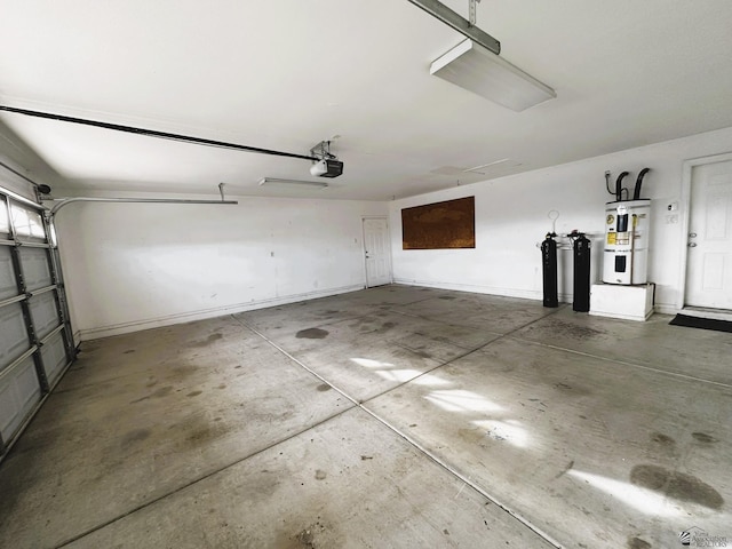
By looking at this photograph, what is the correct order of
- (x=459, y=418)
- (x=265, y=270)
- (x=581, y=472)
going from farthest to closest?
(x=265, y=270) → (x=459, y=418) → (x=581, y=472)

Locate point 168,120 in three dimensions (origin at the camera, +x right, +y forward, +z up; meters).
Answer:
(-1.79, 2.58, 1.40)

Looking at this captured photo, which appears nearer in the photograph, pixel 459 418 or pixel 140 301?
pixel 459 418

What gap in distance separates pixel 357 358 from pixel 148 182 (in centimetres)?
456

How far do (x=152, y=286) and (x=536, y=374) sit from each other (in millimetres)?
6520

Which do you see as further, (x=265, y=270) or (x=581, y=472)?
(x=265, y=270)

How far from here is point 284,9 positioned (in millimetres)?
1469

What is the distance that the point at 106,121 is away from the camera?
252 centimetres

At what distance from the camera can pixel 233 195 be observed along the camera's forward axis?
6.32 metres

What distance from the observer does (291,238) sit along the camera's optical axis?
7199mm

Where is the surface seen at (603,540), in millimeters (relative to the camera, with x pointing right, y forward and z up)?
(1077, 1292, -1207)

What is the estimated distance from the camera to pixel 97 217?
201 inches

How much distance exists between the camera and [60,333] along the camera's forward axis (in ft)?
12.6

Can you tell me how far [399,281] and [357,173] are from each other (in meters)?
4.71

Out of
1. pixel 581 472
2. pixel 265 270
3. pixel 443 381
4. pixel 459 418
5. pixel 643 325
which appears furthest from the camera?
pixel 265 270

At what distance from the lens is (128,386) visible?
10.5 feet

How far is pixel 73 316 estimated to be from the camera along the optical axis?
4910mm

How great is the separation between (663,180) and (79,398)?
801cm

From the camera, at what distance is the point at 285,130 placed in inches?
118

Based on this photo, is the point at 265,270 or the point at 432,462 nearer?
the point at 432,462

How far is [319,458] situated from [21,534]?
159cm

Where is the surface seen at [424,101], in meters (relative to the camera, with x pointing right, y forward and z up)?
(0.52, 2.53, 1.54)

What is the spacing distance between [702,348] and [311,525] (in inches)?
171
